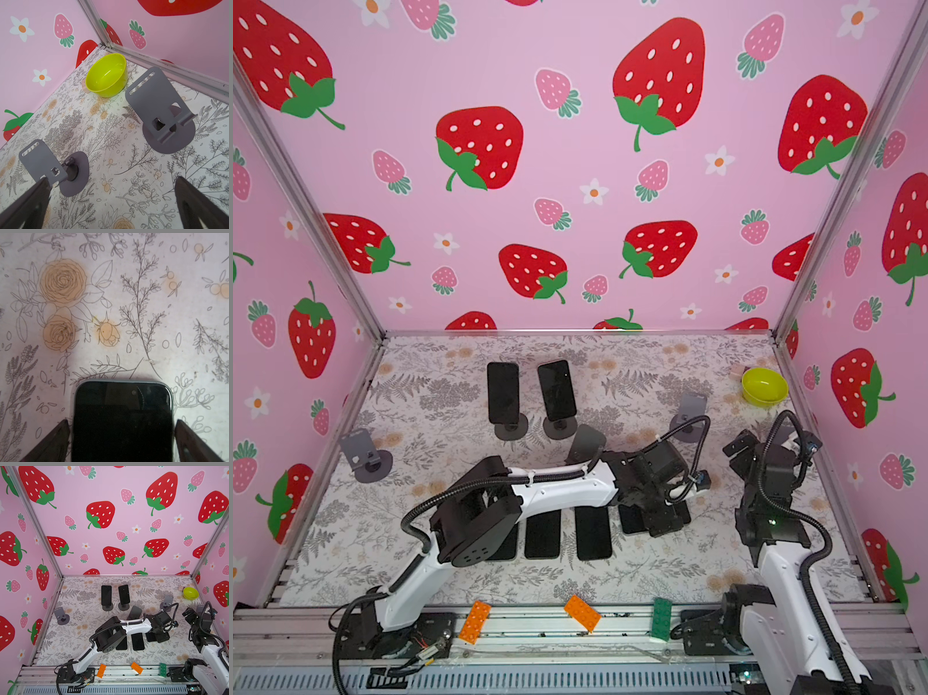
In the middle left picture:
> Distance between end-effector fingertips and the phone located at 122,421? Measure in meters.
0.004 meters
